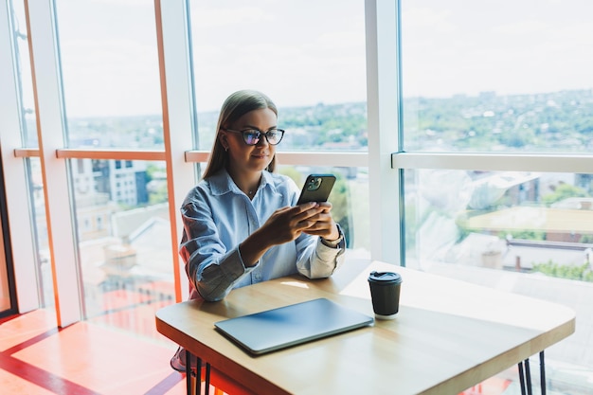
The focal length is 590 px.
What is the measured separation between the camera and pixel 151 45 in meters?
3.20

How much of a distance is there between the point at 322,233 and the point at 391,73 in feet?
2.90

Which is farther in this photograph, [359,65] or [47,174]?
[47,174]

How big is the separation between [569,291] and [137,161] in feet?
7.69

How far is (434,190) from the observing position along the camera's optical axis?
2.27 metres

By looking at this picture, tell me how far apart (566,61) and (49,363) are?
2.85 metres

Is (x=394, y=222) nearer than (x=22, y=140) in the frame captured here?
Yes

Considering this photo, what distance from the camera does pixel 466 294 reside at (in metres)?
1.52

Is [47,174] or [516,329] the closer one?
[516,329]

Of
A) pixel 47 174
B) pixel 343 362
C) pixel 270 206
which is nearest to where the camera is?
pixel 343 362

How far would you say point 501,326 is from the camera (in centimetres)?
130

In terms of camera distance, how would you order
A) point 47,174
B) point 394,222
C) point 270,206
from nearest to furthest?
point 270,206 < point 394,222 < point 47,174

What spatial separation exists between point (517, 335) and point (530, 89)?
3.46 ft

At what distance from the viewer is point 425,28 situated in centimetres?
223

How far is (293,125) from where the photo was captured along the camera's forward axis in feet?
8.86

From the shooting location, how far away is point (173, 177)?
2.96m

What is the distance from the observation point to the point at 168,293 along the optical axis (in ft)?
11.0

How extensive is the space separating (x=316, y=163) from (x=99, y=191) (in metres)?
1.76

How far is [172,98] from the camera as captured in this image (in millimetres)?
2926

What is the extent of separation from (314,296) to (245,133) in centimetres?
55

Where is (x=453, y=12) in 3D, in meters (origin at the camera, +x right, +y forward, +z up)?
(0.57, 2.15, 0.67)

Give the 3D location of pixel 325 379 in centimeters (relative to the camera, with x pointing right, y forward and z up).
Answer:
(5, 107, -33)

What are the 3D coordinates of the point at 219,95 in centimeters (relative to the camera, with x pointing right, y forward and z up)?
(-39, 298, 52)
